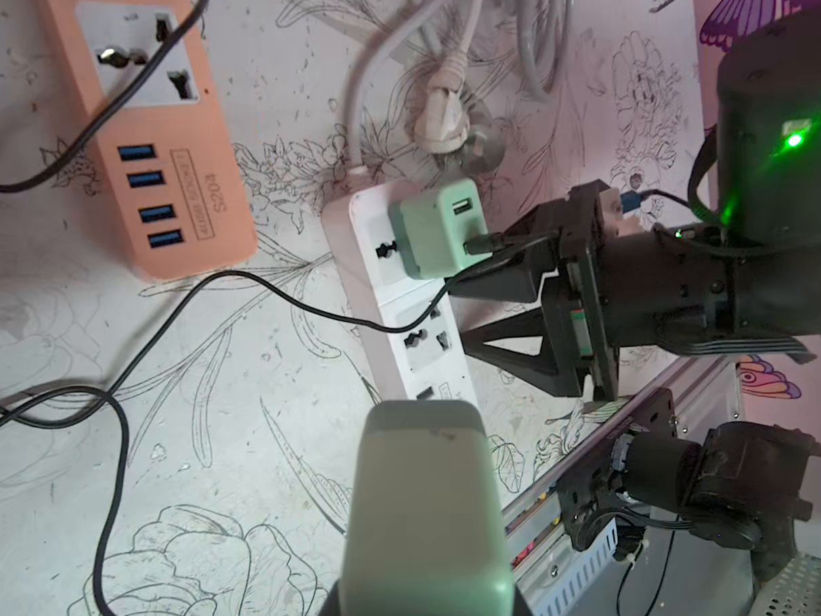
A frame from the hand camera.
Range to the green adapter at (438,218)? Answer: 23.6 centimetres.
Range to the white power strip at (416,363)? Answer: 26.9 centimetres.
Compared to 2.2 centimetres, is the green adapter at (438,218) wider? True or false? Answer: True.
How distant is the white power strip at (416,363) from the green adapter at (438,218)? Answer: 7.9 centimetres.
